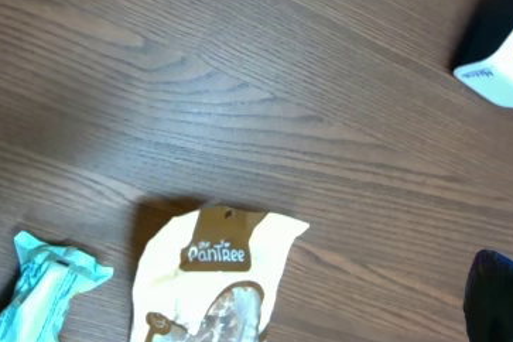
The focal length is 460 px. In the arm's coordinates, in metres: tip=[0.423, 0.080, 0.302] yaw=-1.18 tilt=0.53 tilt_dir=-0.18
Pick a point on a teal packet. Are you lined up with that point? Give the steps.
Teal packet: at (62, 273)
Spot straight below the gripper: (106, 145)
Gap right in the image ≈ -0.035 m
Gap up in the image ≈ -0.095 m
Image right, in the arm's axes = (cos(yaw), sin(yaw)) = (cos(-1.18), sin(-1.18)) = (0.381, -0.925)
Image up, in the arm's axes = (-sin(yaw), cos(yaw)) = (0.925, 0.381)
Move = gap right * image right + gap up * image up = -0.035 * (0.381, -0.925) + (-0.095) * (0.925, 0.381) = (-0.101, -0.004) m
Target = tip + move = (0.423, 0.080) + (-0.101, -0.004) = (0.322, 0.076) m
Length of the move = sqrt((-0.101)^2 + (-0.004)^2) = 0.101 m
Lined up (within 0.02 m)? 0.101 >= 0.02, so no
